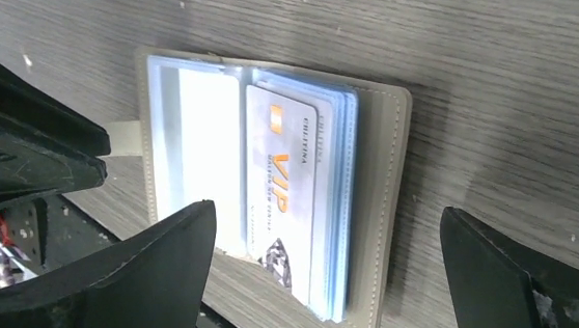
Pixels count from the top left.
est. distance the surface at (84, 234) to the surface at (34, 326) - 33.2 centimetres
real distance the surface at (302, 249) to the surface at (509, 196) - 8.2 centimetres
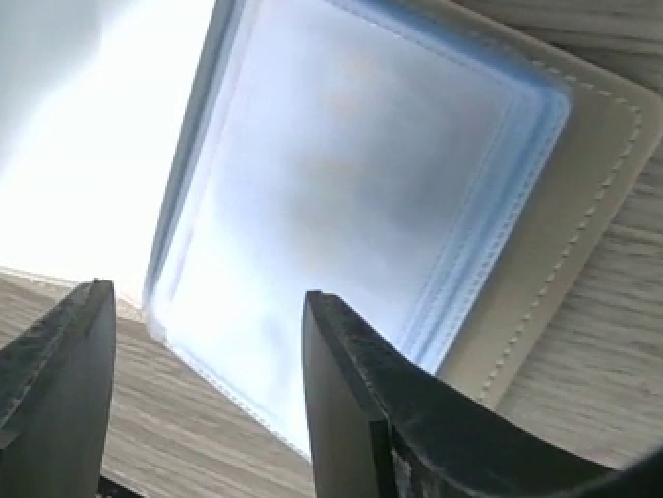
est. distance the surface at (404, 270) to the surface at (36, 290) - 12.4 centimetres
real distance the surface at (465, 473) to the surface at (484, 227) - 8.4 centimetres
